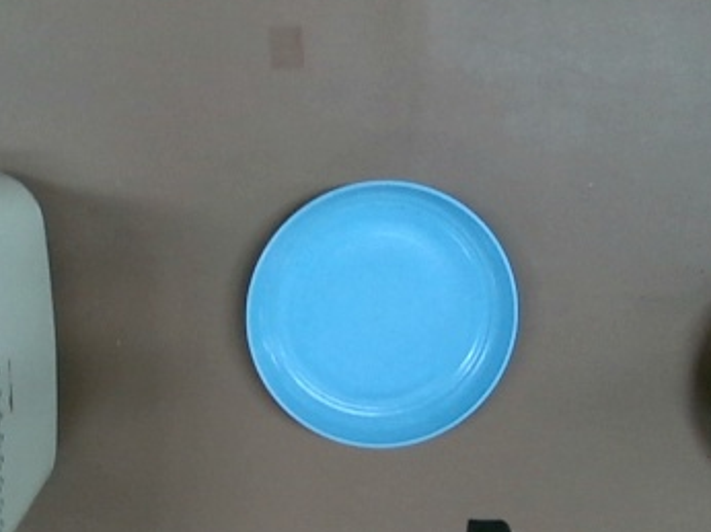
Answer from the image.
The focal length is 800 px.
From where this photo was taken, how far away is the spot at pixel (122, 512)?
0.607 m.

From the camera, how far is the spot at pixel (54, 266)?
0.570 m.

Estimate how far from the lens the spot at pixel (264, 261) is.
0.568 m.

